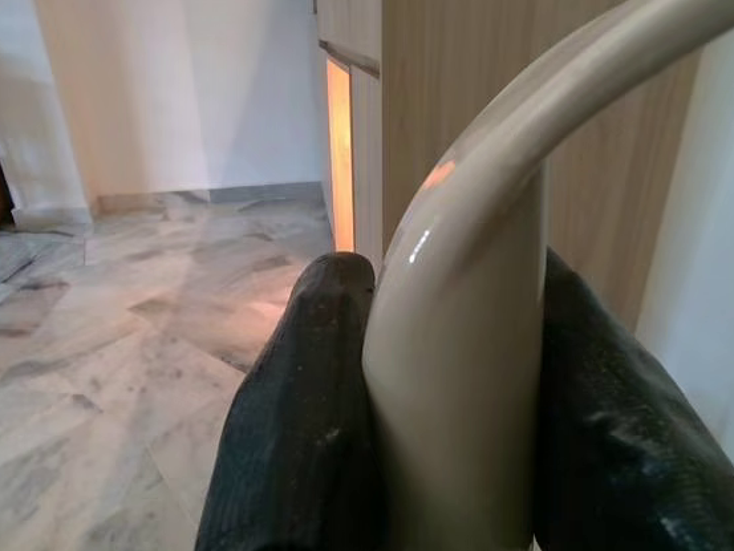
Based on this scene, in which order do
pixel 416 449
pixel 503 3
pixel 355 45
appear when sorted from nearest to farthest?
pixel 416 449 → pixel 503 3 → pixel 355 45

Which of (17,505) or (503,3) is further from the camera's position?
(17,505)

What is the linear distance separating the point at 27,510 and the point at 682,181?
1291 millimetres

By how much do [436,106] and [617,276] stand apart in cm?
41.4

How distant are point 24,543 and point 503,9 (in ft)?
3.816

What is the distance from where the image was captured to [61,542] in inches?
37.72

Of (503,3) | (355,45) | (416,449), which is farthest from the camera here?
(355,45)

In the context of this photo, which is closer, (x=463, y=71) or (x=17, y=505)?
(x=463, y=71)

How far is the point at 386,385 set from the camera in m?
0.062

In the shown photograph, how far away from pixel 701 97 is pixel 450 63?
0.371 metres

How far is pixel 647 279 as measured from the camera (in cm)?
87.8

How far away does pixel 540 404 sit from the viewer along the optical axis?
0.064 meters

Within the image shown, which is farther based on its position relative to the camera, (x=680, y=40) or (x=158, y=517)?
(x=158, y=517)

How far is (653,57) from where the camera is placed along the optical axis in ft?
0.238

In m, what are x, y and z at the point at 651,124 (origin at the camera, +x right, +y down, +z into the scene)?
(0.409, -0.218, 0.773)

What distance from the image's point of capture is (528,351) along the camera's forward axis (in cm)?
6.0

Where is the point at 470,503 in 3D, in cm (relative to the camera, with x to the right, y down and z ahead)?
(1.2, 2.7, 6.4)

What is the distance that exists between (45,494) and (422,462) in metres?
1.256

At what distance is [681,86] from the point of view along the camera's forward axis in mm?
757

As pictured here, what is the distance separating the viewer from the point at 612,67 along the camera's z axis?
2.87 inches

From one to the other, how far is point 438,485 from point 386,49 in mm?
706

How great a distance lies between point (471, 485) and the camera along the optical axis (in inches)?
2.48

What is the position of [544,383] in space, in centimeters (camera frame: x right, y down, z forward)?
(2.1, 1.3, 6.4)
